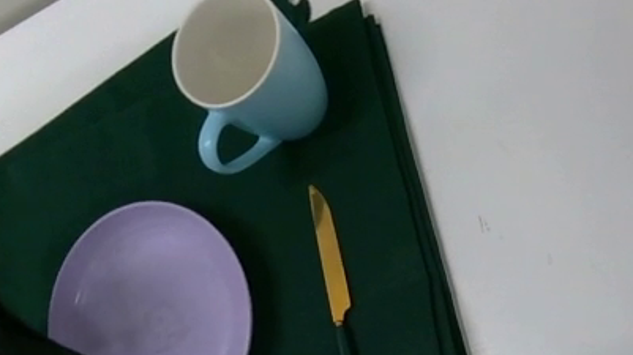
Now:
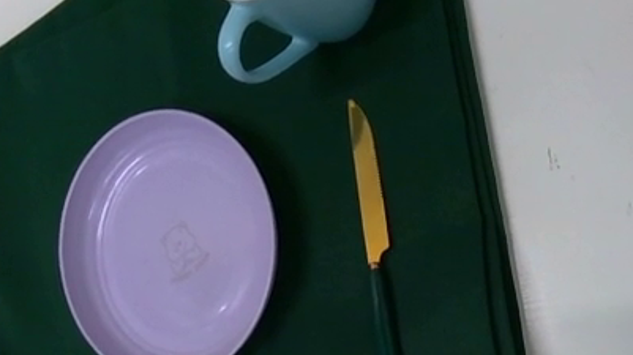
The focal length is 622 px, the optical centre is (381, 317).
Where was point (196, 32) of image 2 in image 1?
[174, 137]
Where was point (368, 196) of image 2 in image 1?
[330, 265]
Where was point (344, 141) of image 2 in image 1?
[308, 222]
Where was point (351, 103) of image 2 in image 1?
[311, 189]
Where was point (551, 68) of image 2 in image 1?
[475, 151]
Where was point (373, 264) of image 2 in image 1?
[338, 322]
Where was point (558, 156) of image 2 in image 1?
[487, 221]
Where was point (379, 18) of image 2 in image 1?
[331, 118]
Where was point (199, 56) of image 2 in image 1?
[177, 156]
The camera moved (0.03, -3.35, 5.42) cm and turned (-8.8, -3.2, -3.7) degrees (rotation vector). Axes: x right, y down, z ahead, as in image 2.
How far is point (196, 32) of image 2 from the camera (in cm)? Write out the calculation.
In image 1: (174, 137)
Lens distortion: small
Without the rotation = (174, 137) rotated by (8.8, 3.2, 3.7) degrees = (216, 19)
Shift in x = 216 - 196 = 20 px
Pixels from centre = 216 - 381 = -165 px
Depth = (focal length * move right - pixels from centre * move ahead) / shift = (622 * 0.03 - (-165) * 5.42) / 20 = (18.66 - (-894.3)) / 20 = 912.96 / 20 = 45.6 cm
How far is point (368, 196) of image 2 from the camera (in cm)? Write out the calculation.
In image 1: (330, 265)
Lens distortion: small
Without the rotation = (330, 265) rotated by (8.8, 3.2, 3.7) degrees = (371, 165)
Shift in y = 165 - 196 = -31 px
Pixels from centre = 165 - 317 = -152 px
Depth = (focal length * move down - pixels from centre * move ahead) / shift = (622 * (-3.35) - (-152) * 5.42) / (-31) = (-2083.7 - (-823.84)) / (-31) = -1259.86 / (-31) = 40.6 cm
